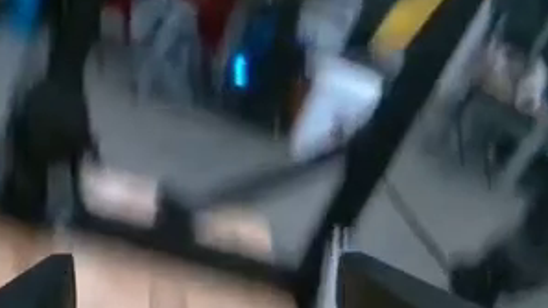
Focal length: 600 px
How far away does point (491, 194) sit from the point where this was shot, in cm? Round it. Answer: It's about 525cm away.
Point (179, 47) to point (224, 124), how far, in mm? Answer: 599mm
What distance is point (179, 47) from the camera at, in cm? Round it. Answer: Around 380cm.
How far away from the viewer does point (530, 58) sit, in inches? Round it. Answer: About 196in from the camera.
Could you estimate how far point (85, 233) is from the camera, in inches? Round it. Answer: That's 26in.
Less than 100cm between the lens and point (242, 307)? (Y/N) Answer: Y
